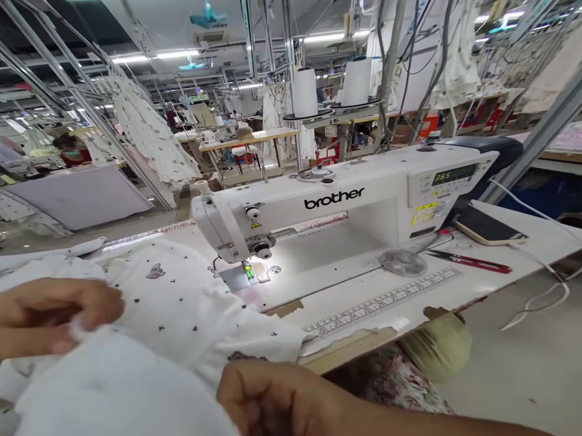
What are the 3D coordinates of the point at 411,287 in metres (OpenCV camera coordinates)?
(0.190, 0.147, 0.325)

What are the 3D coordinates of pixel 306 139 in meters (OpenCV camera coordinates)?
(0.186, -1.344, 2.452)

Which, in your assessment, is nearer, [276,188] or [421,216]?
[276,188]

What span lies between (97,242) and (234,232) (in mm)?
580

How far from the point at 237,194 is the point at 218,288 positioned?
236 mm

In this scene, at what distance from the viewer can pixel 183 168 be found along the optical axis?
2.055m

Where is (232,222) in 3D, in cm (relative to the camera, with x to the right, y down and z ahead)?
(-7.3, 0.7, 22.6)

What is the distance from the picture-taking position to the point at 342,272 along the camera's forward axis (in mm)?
358

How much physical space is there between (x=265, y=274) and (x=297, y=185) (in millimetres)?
234

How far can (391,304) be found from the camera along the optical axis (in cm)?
30.2

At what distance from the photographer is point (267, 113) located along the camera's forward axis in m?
2.432

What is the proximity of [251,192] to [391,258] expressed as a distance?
0.302 metres

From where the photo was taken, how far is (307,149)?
2604 millimetres

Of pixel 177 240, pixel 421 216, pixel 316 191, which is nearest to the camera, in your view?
pixel 316 191

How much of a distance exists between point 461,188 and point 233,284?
455 mm

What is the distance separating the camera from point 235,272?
14.64 inches

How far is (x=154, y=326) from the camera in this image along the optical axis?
0.280 m

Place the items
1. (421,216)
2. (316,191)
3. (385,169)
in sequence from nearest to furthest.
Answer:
(316,191), (385,169), (421,216)

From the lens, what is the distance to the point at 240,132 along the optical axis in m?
1.966

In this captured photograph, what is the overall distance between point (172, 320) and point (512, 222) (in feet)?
2.314

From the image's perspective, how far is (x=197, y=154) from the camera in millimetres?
3110

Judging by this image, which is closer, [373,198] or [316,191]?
[316,191]
